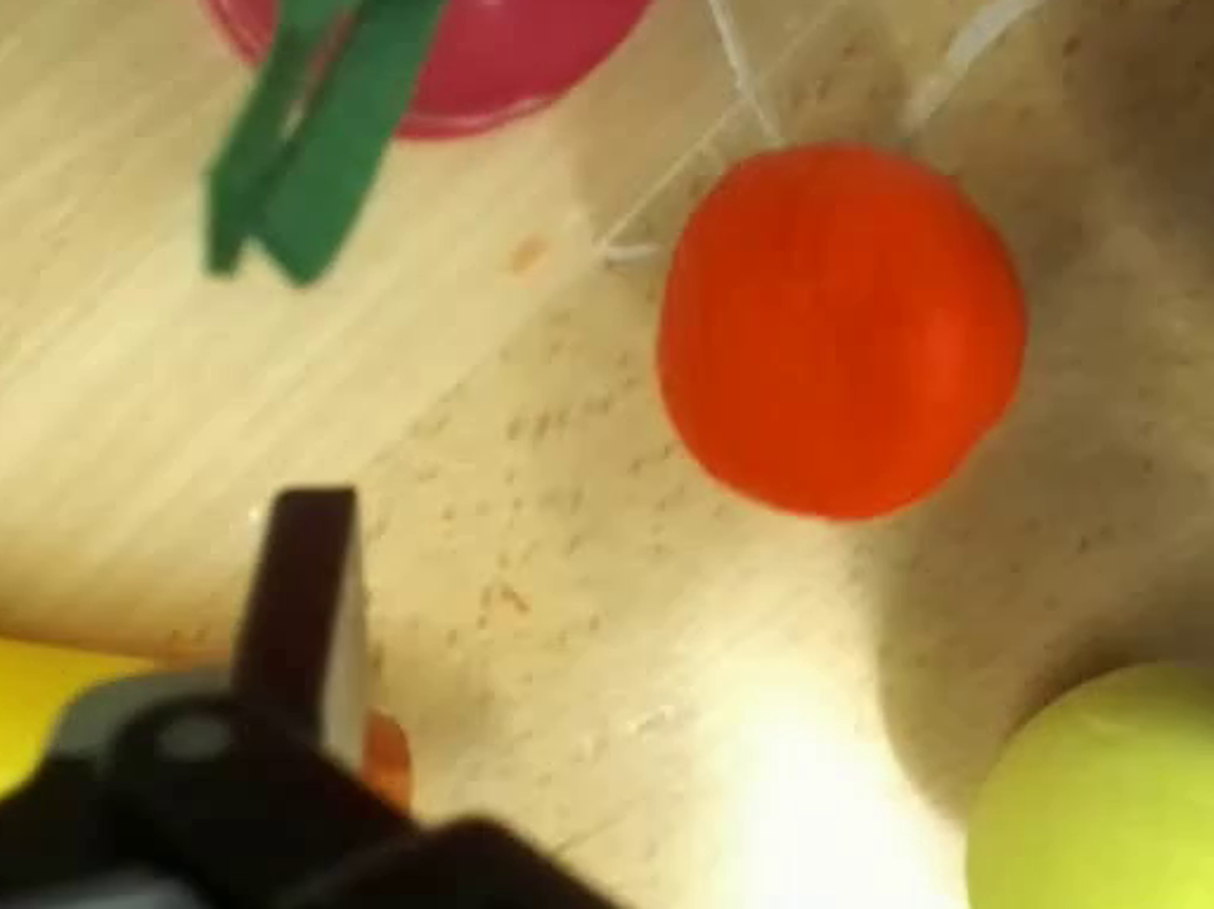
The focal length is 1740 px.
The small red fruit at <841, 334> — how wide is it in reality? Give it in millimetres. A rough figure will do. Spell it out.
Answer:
Thirty-nine millimetres.
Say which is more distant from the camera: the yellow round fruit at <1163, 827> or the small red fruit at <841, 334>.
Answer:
The yellow round fruit.
